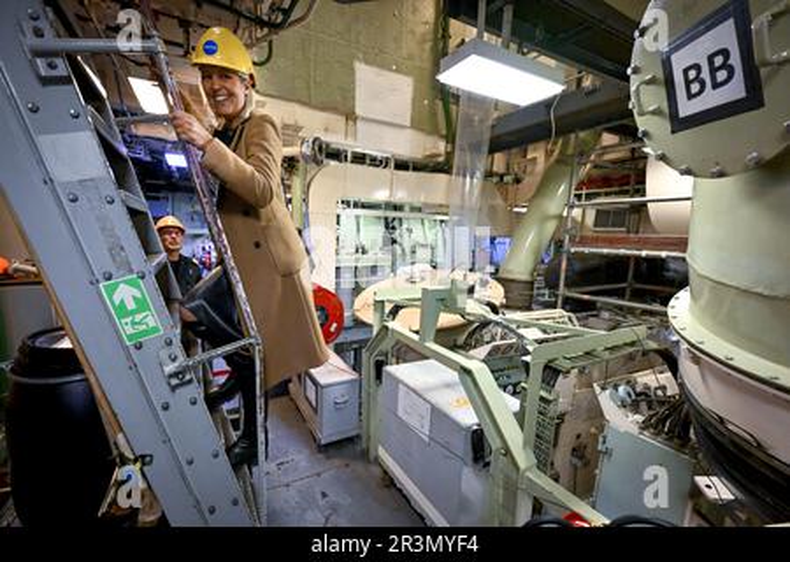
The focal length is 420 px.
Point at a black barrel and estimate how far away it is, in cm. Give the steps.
Position in the image: (55, 436)
Edge pixels: (43, 331), (65, 524)
Size in the image = √((65 − 43)² + (524 − 331)²) = 194 px
True size ≈ 85.8 cm
Depth = focal length × true size / size in the image = 420 × 85.8 / 194 = 185.8 cm
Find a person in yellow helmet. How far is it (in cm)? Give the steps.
Position in the image: (255, 218)
Edge pixels: (216, 28), (255, 457)
Size in the image = √((255 − 216)² + (457 − 28)²) = 431 px
True size ≈ 186.6 cm
Depth = focal length × true size / size in the image = 420 × 186.6 / 431 = 181.8 cm
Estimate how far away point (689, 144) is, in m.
1.074
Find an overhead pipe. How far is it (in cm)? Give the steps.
Position in the image: (541, 222)
Edge pixels: (508, 304), (583, 132)
Size in the image = √((583 − 508)² + (304 − 132)²) = 188 px
True size ≈ 224.9 cm
Depth = focal length × true size / size in the image = 420 × 224.9 / 188 = 502.4 cm
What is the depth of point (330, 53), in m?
4.930
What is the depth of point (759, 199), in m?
1.020
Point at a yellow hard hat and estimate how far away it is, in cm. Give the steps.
Position in the image: (222, 51)
Edge pixels: (199, 43), (251, 62)
Size in the image = √((251 − 199)² + (62 − 43)²) = 55 px
True size ≈ 23.4 cm
Depth = focal length × true size / size in the image = 420 × 23.4 / 55 = 178.7 cm
